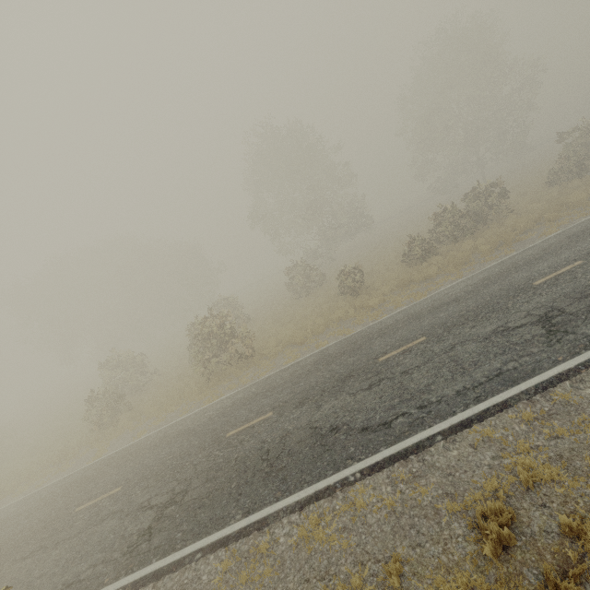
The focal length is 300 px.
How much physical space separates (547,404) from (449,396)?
183 cm

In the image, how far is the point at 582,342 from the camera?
6.86 m

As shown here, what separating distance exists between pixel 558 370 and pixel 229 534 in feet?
26.6

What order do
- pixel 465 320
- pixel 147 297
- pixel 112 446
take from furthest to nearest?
pixel 147 297 > pixel 112 446 > pixel 465 320

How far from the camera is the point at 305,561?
17.6 feet

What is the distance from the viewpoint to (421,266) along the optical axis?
1778 centimetres

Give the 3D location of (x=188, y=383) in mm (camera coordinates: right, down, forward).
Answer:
(-6863, 5734, 19016)

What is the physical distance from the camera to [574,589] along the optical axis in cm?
340

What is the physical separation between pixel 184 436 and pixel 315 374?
18.8 feet

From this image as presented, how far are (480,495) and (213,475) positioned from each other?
6.77 m

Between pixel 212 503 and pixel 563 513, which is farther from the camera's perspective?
pixel 212 503

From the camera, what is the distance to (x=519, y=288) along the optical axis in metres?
10.2

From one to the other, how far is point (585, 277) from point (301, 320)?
13.6 m

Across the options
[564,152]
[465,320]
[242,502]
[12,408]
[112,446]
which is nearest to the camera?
[242,502]

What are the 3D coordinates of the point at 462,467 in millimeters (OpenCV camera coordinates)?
(3197, 3303, 5637)

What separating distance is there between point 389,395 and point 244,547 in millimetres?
4864

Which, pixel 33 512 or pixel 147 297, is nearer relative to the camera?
pixel 33 512

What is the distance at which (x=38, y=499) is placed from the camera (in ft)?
41.5

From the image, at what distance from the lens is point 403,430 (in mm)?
6918

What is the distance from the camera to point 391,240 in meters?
33.3

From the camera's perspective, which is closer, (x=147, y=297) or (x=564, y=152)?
(x=564, y=152)
